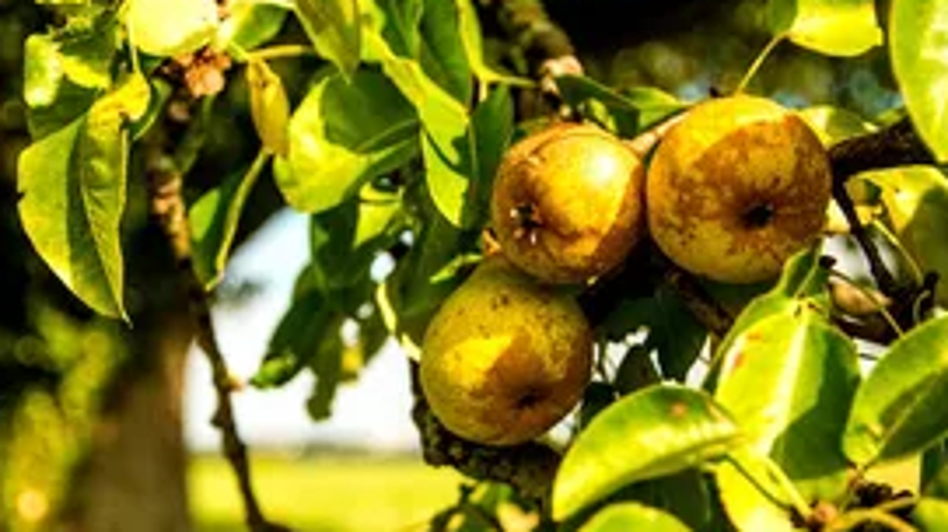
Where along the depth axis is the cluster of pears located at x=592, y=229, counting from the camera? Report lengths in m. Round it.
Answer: It's roughly 0.46 metres from the lens.
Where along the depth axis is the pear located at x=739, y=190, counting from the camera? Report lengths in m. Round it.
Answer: It's roughly 0.43 metres from the lens.
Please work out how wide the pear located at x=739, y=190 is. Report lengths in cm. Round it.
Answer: About 5 centimetres across.
